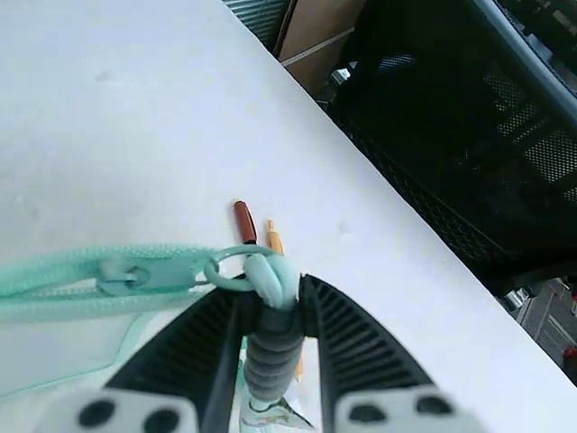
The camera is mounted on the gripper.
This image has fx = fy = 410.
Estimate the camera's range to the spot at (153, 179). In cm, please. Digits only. 36.8
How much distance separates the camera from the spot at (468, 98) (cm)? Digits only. 47.7
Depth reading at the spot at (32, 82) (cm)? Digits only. 36.7
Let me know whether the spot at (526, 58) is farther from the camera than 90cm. no
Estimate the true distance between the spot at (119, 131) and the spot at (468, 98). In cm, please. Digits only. 38.3
